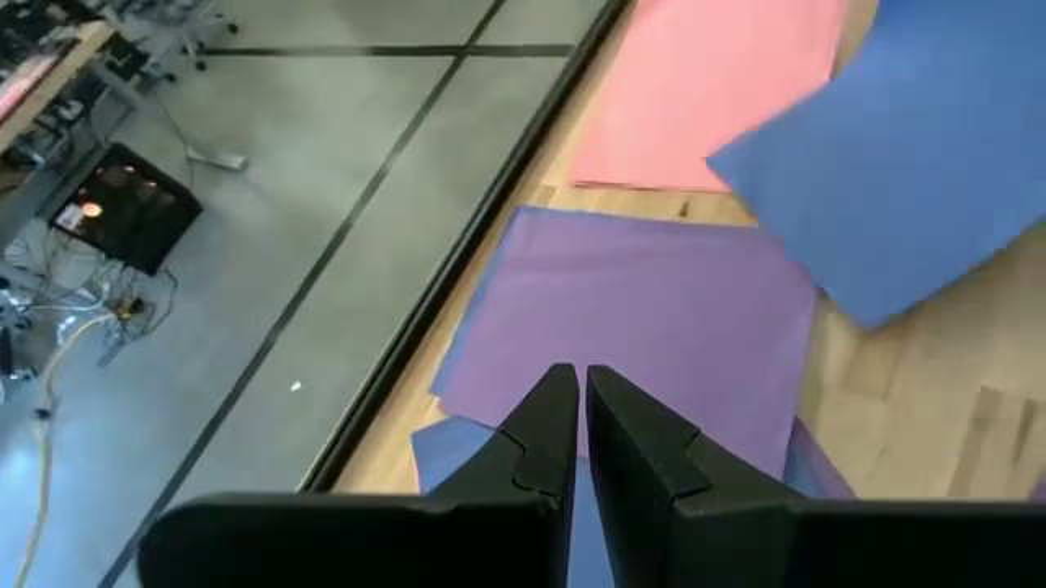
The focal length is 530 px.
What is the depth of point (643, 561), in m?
0.071
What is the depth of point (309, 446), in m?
1.879
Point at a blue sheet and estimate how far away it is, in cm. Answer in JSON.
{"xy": [888, 177], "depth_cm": 43.6}
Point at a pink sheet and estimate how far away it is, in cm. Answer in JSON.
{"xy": [721, 62], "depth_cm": 57.3}
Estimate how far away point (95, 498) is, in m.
2.255
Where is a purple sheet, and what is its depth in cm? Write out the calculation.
Location: (674, 301)
Endpoints: (478, 301), (804, 359)
Apparent span = sqrt((804 - 478)^2 + (359 - 301)^2) = 331 px
Real span: about 31.1 cm
Depth = focal length * real span / apparent span = 530 * 31.1 / 331 = 49.8 cm
